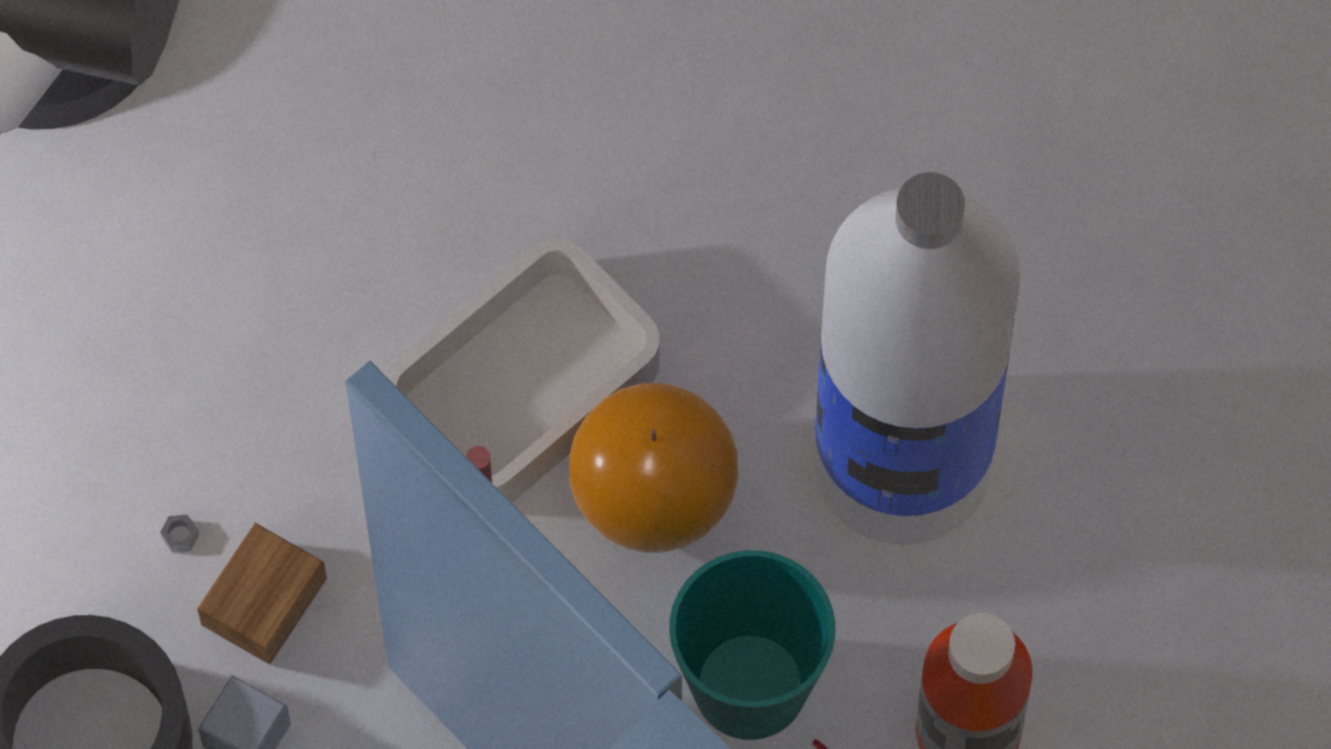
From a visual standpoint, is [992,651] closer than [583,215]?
Yes

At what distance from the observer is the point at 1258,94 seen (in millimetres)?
2710

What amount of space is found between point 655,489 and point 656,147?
0.222 meters

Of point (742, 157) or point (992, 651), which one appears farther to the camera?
point (742, 157)

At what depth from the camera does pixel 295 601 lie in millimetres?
2580

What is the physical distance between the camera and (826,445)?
2562 millimetres

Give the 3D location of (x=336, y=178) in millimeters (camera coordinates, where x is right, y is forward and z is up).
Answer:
(-166, 2693, 99)

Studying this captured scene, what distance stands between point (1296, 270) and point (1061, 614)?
0.219m

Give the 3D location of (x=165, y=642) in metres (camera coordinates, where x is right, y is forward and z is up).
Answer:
(-0.242, 2.600, -0.130)

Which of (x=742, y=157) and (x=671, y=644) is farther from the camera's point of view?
(x=742, y=157)

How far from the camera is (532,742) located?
8.035 ft

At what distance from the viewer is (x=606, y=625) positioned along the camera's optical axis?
220.9 cm

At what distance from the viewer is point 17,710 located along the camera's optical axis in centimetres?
257.7

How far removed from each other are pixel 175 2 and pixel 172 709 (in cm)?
42.3

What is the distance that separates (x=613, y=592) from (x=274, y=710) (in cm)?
17.9

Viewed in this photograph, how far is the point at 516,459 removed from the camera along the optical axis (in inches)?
102.40

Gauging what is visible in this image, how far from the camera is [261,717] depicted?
2.553m
